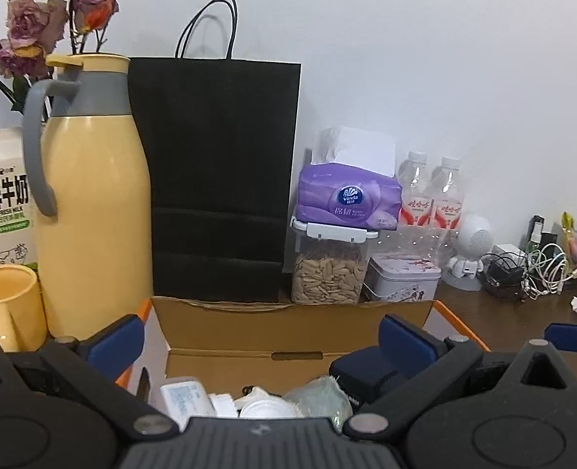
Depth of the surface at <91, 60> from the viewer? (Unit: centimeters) approximately 29.1 cm
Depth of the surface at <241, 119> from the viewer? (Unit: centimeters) approximately 44.8 cm
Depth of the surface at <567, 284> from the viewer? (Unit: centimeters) approximately 63.5 cm
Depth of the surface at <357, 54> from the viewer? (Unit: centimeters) approximately 54.3 cm
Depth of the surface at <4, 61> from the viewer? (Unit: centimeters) approximately 29.3 cm
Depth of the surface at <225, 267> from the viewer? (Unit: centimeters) approximately 50.1 cm
